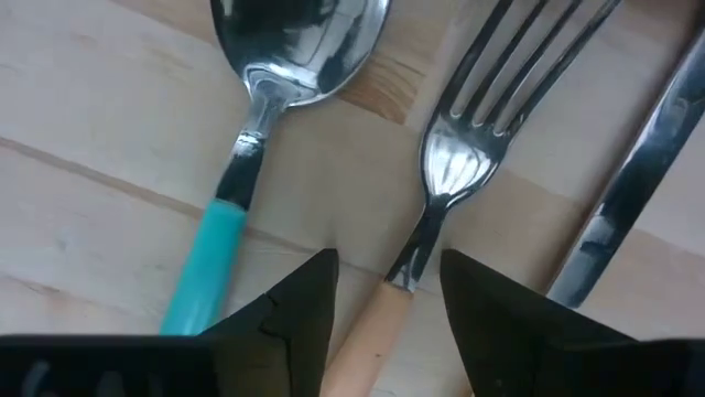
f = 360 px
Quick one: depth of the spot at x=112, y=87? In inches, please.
The camera is 3.6 inches from the spot at x=112, y=87.
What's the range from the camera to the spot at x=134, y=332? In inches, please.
4.6 inches or so.
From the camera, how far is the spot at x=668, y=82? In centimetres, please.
The depth is 9.1 centimetres.
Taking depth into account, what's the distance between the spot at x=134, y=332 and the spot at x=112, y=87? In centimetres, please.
They're about 7.7 centimetres apart.
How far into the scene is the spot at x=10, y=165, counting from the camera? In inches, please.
That's 3.8 inches.
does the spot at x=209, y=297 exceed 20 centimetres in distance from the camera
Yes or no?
No
